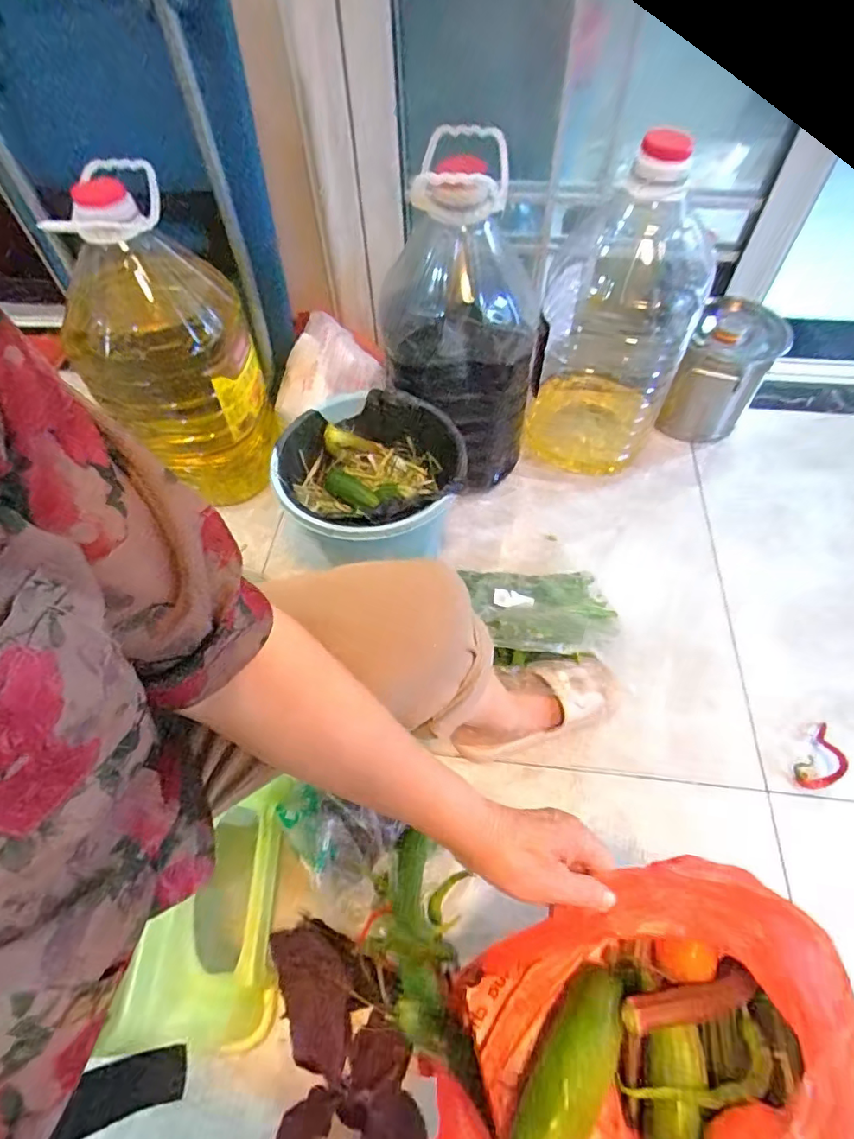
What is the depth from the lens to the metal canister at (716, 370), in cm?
102.3
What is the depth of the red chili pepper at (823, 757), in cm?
72.7
